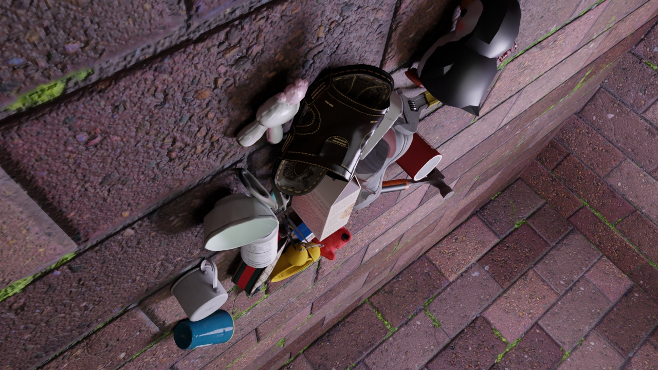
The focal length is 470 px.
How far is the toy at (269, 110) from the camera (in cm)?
61.2
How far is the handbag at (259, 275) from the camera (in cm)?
100.0
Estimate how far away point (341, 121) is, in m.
0.624
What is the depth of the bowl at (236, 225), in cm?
72.8
